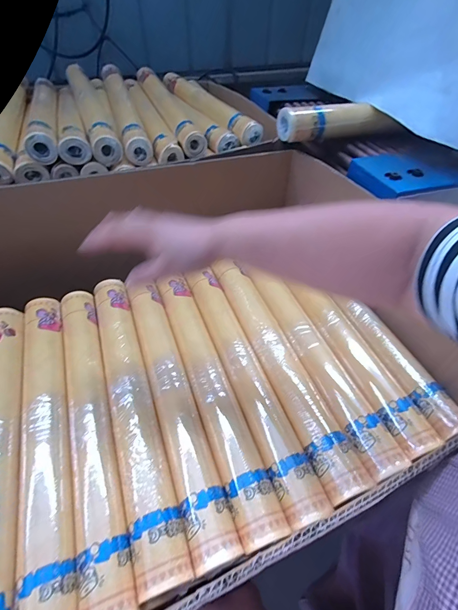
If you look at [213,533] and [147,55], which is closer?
[213,533]

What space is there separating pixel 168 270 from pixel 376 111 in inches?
23.93

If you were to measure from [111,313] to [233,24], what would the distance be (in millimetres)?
1889

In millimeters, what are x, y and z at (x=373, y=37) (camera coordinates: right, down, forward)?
(329, -613, 708)

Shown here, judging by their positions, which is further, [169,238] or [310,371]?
[310,371]

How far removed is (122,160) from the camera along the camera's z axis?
2.396ft

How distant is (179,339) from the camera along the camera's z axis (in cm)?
55.2

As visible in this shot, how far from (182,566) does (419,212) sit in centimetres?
44.0

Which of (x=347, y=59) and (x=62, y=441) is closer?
(x=62, y=441)

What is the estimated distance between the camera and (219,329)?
0.569m

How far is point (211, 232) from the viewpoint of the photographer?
0.337 m

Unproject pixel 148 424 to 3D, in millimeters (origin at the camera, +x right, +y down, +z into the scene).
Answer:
(-114, 171, 441)

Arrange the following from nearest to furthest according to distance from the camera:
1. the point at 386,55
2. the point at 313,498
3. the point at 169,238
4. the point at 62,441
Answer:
the point at 169,238, the point at 313,498, the point at 62,441, the point at 386,55

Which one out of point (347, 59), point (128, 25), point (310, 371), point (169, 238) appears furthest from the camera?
point (128, 25)

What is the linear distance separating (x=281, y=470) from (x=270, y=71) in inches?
83.61

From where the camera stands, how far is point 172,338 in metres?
0.554

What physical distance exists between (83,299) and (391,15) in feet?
2.905

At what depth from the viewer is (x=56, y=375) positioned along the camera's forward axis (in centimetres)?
49.3

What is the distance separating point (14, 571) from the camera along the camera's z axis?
0.338m

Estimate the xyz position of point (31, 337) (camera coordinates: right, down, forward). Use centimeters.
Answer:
(-34.5, 5.7, 54.1)

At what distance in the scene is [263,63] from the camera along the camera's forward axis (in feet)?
5.866

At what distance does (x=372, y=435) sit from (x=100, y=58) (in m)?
1.777

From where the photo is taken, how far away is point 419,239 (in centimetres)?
29.3
